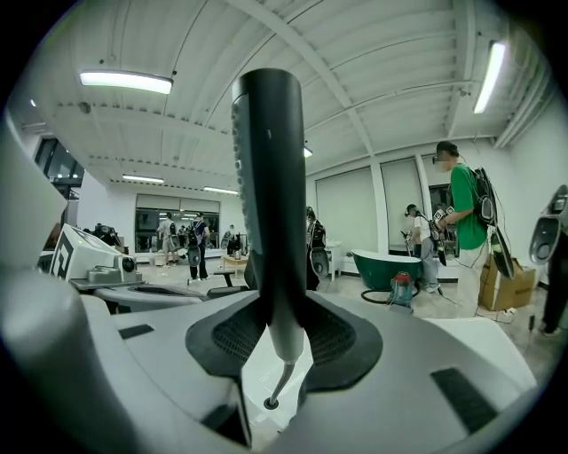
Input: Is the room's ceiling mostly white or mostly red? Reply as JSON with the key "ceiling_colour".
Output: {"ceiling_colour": "white"}
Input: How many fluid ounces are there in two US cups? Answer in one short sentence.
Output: There are 16 US fluid ounces in two US cups.
Input: I'd like the distance from the camera to the surface at (214, 149). Round it.
Output: ~2.5 m.
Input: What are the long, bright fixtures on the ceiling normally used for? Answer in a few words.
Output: Lighting the room
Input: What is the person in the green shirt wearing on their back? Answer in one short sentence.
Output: The person in the green shirt has a backpack on their back.
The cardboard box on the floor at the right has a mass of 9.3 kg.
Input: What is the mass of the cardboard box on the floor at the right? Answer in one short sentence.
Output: The cardboard box has a mass of 9.3 kg.
Input: Checking: how far is the surface at (369, 213) from my camera right now? Round it.
Output: ~2.8 m.
